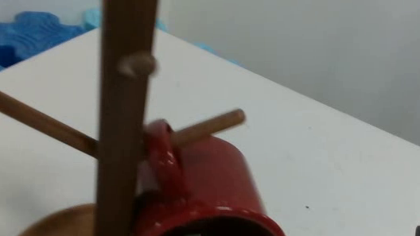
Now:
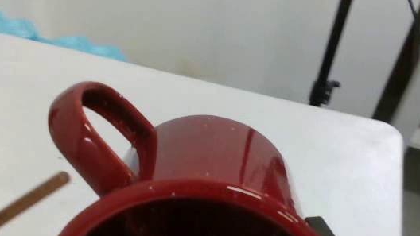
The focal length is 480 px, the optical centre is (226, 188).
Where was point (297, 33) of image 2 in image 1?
[412, 97]
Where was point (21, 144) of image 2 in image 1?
hidden
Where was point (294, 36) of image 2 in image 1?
[408, 98]
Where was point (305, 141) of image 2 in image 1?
out of view
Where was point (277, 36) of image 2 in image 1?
[390, 95]
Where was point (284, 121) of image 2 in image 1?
[408, 163]
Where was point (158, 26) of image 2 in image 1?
[272, 62]
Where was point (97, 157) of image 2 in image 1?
moved
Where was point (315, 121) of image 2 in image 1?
out of view
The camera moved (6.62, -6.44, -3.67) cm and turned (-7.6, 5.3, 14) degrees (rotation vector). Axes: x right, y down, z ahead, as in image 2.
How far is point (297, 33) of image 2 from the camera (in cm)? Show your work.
Same point in image 1: (412, 97)
Lens distortion: small
With the camera's turn undone = (412, 97) rotated by (7.6, -5.3, -14) degrees = (334, -5)
Disparity in y = -5 − 33 = -38 px
Pixels from centre = -5 − 188 = -193 px
Depth = (focal length × move down − pixels from centre × move ahead) ÷ disparity = (480 × (-6.44) − (-193) × (-3.67)) ÷ (-38) = (-3091.2 − 708.31) ÷ (-38) = -3799.51 ÷ (-38) = 100.0 cm
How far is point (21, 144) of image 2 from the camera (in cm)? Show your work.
Same point in image 1: hidden, so can't triangulate
Estimated depth ≈ 53.7 cm
